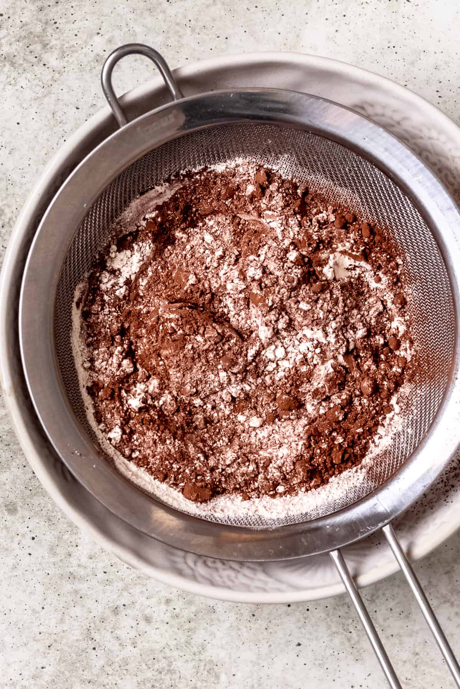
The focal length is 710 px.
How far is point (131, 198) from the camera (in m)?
0.33
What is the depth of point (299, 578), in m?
0.32
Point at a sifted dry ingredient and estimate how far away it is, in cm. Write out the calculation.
Position in the image: (245, 337)
Edge pixels: (82, 364), (403, 306)
Apparent span = √((403 − 82)² + (364 − 306)²) = 326 px
True span ≈ 14.7 cm
Depth = focal length × true span ÷ apparent span = 710 × 14.7 ÷ 326 = 32.0 cm
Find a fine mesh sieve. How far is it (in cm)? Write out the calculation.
Position in the image: (341, 189)
Edge pixels: (129, 167), (446, 371)
Apparent span = √((446 − 129)² + (371 − 167)²) = 377 px
True span ≈ 17.2 cm
Depth = focal length × true span ÷ apparent span = 710 × 17.2 ÷ 377 = 32.4 cm
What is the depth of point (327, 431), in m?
0.32
